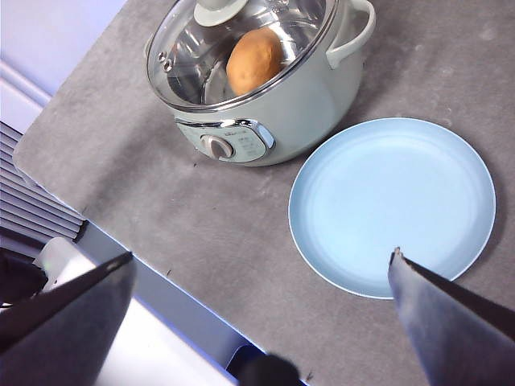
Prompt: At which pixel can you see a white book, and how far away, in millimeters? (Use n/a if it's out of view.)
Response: n/a

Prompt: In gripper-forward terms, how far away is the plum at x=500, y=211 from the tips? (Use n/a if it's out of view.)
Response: n/a

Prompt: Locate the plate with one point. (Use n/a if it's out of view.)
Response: x=392, y=204

